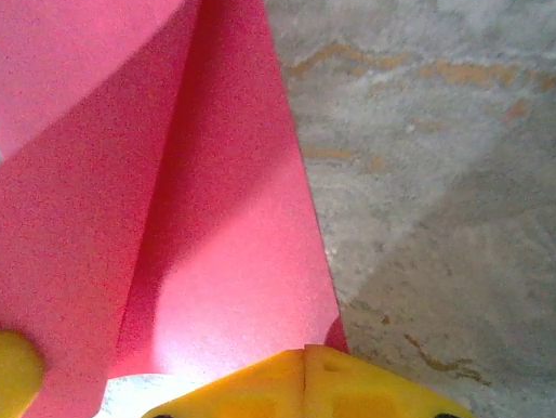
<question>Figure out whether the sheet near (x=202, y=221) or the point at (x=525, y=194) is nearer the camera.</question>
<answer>The point at (x=525, y=194)</answer>
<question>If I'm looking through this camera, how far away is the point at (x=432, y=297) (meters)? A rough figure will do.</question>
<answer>Approx. 0.07 meters</answer>
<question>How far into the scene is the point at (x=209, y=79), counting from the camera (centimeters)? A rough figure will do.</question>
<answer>Approx. 8 centimeters</answer>
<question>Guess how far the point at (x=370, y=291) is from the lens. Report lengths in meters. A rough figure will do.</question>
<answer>Approx. 0.08 meters</answer>
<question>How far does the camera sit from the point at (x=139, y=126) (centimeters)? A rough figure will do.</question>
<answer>Approx. 8 centimeters</answer>
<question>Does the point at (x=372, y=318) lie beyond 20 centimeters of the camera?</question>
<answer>No</answer>
